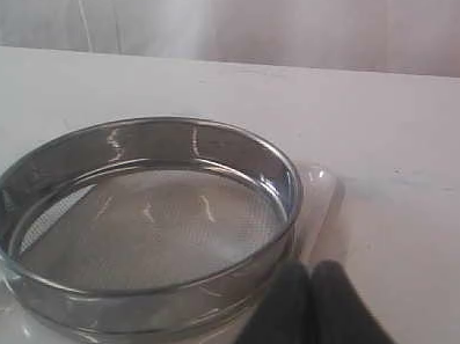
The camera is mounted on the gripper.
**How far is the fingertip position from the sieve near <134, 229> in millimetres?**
324 mm

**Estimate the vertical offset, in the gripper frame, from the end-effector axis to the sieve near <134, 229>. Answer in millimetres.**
down: 124 mm

